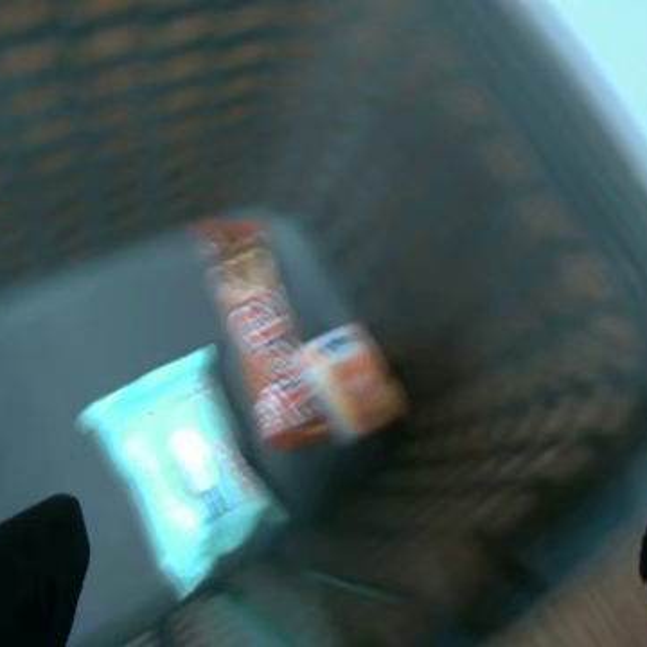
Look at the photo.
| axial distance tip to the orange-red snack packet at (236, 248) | 34 centimeters |
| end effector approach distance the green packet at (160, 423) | 22 centimeters |
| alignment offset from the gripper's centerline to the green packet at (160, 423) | 12 centimeters to the left, then 14 centimeters down |
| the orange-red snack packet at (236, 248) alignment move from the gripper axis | 9 centimeters to the left, then 7 centimeters down |
